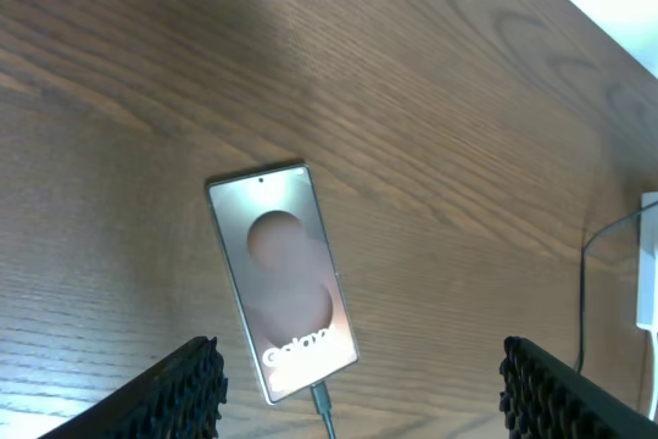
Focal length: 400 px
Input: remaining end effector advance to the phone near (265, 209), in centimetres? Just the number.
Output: 19
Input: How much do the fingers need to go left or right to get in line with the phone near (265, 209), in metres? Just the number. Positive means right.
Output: -0.08
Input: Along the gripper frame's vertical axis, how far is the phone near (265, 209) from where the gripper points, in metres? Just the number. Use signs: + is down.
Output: 0.05
